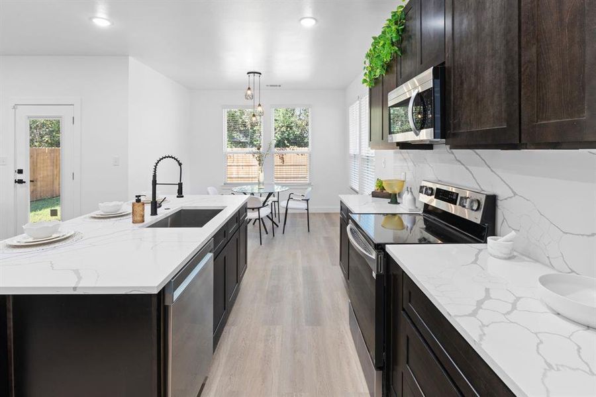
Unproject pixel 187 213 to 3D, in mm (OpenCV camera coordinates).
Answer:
(-906, 122, 2986)

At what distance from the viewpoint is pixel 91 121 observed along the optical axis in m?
4.99

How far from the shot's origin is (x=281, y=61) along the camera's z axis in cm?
529

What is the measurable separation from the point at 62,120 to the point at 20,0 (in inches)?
80.4

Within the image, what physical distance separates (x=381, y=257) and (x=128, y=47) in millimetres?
4340

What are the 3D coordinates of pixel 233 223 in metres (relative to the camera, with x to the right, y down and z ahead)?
(-0.51, 0.20, 2.88)

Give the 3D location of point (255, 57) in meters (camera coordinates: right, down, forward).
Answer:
(-0.59, -1.96, 5.05)

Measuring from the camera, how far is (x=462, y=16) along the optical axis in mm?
1496

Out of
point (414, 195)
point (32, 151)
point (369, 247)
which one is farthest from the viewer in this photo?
point (32, 151)

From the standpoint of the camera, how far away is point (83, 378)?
129cm

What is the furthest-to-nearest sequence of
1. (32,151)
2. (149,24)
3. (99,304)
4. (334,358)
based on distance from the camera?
1. (32,151)
2. (149,24)
3. (334,358)
4. (99,304)

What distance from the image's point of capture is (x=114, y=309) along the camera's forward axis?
4.22 feet

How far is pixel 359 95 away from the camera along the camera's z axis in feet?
20.2

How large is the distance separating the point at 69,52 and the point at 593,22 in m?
5.60

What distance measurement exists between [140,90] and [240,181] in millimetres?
3004

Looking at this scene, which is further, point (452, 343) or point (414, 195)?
point (414, 195)

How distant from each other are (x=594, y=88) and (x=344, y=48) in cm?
415

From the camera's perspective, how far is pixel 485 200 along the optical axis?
1803 mm

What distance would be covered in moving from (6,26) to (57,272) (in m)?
3.99

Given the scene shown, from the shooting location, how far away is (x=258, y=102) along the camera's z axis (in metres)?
7.64

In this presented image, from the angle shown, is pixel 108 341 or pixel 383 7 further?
pixel 383 7

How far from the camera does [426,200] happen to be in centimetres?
253
